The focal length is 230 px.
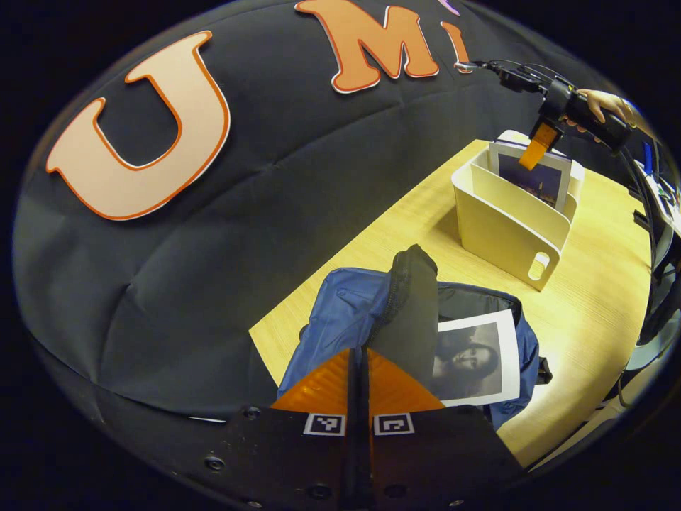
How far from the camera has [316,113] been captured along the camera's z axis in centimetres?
31.2

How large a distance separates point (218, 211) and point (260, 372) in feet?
1.524

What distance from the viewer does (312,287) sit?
553 mm

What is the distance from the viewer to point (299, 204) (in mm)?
424

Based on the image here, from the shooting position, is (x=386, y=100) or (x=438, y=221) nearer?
(x=386, y=100)

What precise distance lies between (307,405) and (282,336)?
0.464 metres

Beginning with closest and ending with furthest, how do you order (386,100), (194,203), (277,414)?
(277,414)
(194,203)
(386,100)

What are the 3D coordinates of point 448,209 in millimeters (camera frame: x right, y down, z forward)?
(289, -141, 549)

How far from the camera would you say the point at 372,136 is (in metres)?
0.427

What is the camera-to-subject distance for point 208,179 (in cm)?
27.8

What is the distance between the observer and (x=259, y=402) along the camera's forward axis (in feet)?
1.585

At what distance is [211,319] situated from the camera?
41.6 cm

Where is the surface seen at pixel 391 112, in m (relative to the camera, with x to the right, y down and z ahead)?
(0.110, -0.366, 0.407)

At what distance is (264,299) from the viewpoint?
0.505 m

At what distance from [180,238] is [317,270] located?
0.351 metres

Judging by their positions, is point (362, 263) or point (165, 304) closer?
point (165, 304)

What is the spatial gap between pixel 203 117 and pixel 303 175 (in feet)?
0.732

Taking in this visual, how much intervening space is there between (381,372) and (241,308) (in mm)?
447

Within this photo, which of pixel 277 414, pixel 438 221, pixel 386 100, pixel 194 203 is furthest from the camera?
pixel 438 221

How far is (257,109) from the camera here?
0.249 metres

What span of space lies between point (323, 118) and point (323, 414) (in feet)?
1.411

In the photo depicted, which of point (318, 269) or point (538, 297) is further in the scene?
point (318, 269)

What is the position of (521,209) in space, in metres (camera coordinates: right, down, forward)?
(0.335, -0.100, 0.315)
